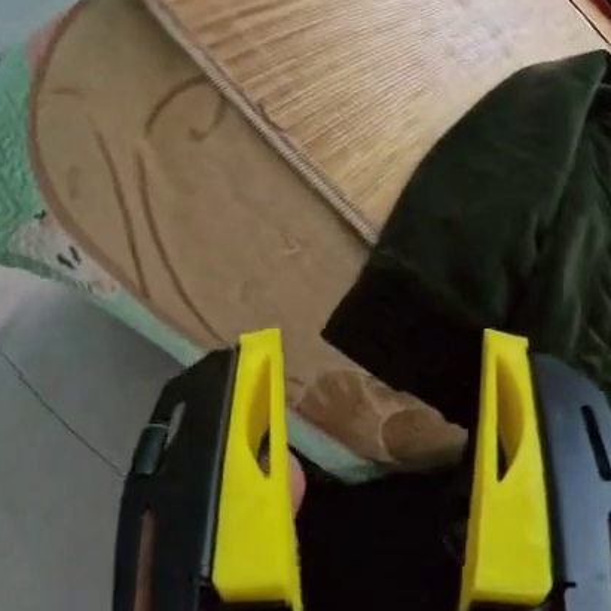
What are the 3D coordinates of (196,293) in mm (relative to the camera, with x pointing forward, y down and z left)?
(307, -9, 80)

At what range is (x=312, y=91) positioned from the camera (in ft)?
0.90

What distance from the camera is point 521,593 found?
0.167 ft

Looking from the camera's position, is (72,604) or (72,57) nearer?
(72,57)

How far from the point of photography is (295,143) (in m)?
0.26

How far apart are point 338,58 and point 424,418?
0.28 metres

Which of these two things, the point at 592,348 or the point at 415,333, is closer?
the point at 415,333

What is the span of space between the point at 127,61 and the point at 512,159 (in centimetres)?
29.7

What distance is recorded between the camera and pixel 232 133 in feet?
0.85

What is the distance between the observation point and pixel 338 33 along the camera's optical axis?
11.69 inches

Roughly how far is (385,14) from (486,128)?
0.14 meters

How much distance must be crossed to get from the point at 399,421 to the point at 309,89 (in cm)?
25.1

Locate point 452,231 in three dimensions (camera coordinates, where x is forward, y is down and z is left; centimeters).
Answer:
(25.7, -4.9, -9.3)

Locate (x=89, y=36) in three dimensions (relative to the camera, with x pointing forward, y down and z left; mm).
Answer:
(264, -203, 170)

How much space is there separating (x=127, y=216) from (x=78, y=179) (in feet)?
0.20

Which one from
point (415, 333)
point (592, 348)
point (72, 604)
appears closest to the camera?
point (415, 333)

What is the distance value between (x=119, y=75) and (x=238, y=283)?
17.7cm

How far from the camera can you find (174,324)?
1.081 feet

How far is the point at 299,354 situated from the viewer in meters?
0.30

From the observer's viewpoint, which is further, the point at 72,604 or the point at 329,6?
the point at 72,604

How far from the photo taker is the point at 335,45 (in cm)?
29.3

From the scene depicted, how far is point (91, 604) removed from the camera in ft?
1.82

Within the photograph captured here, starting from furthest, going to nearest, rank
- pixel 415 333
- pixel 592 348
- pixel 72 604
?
pixel 72 604, pixel 592 348, pixel 415 333
